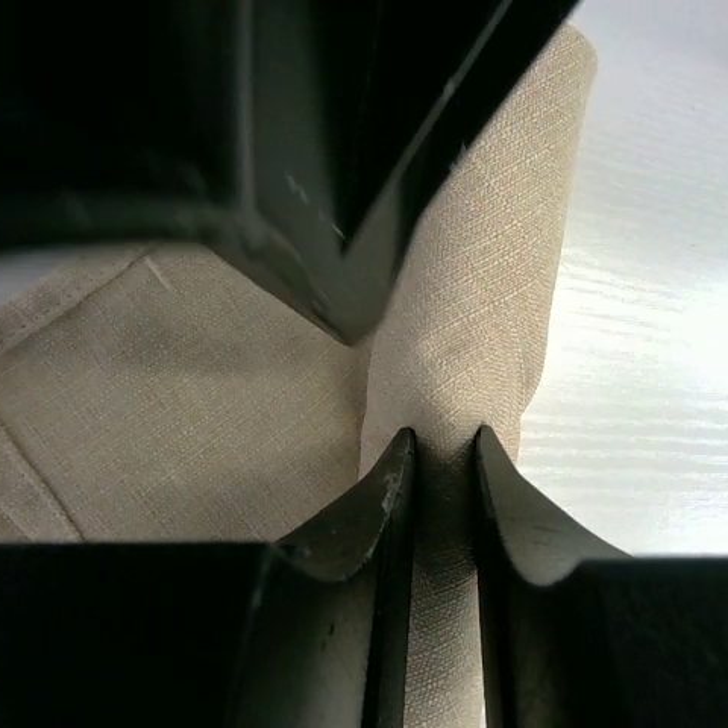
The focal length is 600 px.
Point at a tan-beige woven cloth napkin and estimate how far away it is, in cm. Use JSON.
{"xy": [144, 401], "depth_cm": 15.1}
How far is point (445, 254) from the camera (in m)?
0.145
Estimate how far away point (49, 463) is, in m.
0.145
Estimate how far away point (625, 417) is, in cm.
19.1
